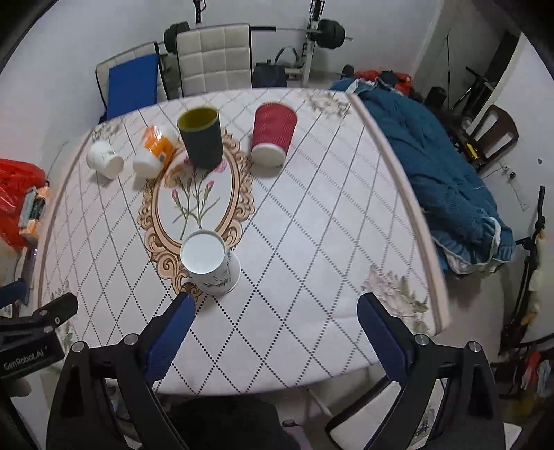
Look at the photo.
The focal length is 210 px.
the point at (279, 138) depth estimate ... 345 millimeters
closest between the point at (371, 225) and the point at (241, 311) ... the point at (241, 311)
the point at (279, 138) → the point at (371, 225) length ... 223 millimeters
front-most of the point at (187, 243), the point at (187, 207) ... the point at (187, 243)
